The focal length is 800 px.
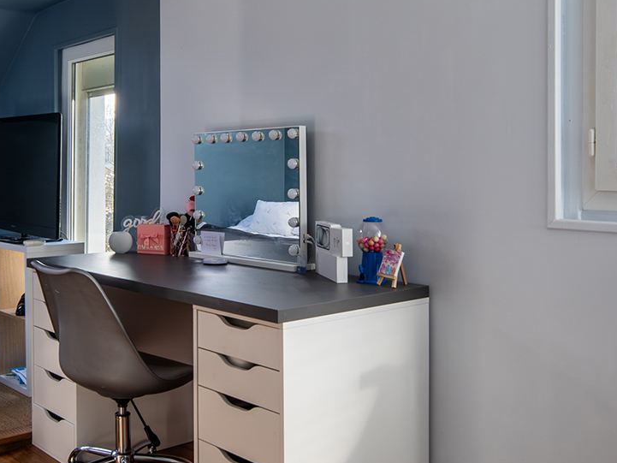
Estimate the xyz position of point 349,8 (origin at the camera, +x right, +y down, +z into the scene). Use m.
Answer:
(0.13, -0.76, 2.72)

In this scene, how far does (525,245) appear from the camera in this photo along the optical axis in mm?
2324

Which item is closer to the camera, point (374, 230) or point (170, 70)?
point (374, 230)

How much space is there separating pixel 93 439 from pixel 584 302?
6.00ft

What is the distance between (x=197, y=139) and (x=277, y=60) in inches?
20.9

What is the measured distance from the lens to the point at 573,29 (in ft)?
7.24

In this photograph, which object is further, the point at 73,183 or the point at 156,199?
the point at 73,183

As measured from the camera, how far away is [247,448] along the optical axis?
7.31 feet

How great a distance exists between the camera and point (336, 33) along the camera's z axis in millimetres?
2776

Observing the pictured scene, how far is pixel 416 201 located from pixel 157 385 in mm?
1005

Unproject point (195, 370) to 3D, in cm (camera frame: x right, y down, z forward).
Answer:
(-35, 42, 243)

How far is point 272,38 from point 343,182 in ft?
2.17

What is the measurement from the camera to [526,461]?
7.75 ft

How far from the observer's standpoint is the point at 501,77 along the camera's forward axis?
2.34m

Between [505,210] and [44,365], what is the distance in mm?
1880

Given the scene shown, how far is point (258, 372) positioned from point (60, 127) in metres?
2.51

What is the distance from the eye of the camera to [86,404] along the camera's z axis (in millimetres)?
2961

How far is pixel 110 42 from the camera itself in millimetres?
4101

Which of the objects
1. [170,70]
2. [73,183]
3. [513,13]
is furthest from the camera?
[73,183]

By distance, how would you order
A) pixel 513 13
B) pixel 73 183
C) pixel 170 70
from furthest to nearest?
pixel 73 183
pixel 170 70
pixel 513 13

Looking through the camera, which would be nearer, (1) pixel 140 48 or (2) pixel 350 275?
(2) pixel 350 275

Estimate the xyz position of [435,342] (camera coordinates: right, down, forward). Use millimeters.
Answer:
(376, 340, 2561)

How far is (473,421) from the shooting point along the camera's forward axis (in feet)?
8.14
